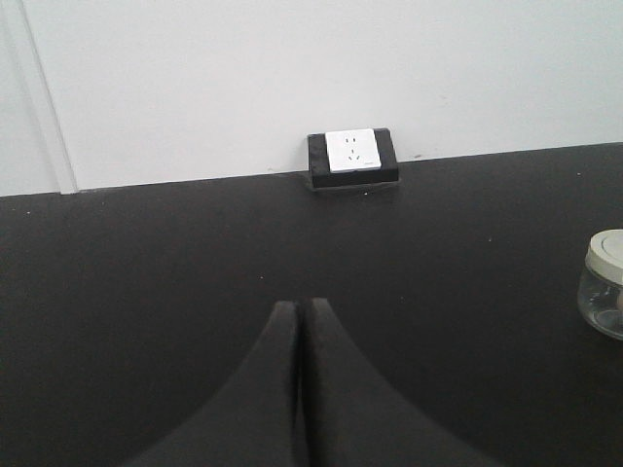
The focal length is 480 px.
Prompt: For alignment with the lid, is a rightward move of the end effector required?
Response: yes

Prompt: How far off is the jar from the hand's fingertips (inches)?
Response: About 15.9 inches from the jar.

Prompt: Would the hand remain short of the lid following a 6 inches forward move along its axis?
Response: yes

